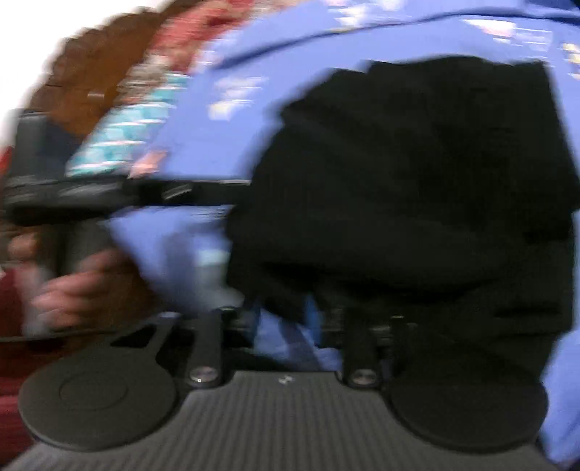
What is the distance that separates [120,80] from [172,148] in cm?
85.5

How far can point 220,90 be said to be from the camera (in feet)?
1.787

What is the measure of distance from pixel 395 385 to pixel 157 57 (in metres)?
1.202

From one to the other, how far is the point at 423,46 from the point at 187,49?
87.1cm

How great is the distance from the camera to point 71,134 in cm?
81.3

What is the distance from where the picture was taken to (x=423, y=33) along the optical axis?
28.4cm

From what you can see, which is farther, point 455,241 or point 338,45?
point 338,45

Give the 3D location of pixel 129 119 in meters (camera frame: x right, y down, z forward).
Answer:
(-0.508, -0.373, 0.729)

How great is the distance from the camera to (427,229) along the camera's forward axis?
0.401 ft

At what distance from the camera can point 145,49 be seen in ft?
3.158

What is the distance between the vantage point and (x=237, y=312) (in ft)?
0.321

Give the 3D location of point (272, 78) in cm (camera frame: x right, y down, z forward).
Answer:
(-2.1, -27.5, 42.8)

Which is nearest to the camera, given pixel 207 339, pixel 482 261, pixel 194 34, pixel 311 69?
pixel 207 339

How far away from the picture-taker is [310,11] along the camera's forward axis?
1.543 feet

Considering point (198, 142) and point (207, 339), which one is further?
point (198, 142)

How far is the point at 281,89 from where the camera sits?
0.383m

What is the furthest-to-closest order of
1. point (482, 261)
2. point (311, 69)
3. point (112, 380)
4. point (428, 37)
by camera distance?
point (311, 69) > point (428, 37) > point (482, 261) > point (112, 380)

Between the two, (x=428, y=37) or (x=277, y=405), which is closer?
(x=277, y=405)

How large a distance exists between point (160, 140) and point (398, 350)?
0.668m

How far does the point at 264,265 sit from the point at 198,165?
0.287m

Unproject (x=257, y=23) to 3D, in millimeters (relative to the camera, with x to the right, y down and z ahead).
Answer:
(-76, -595, 598)

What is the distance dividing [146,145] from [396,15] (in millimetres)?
671

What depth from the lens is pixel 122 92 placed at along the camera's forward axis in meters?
0.789
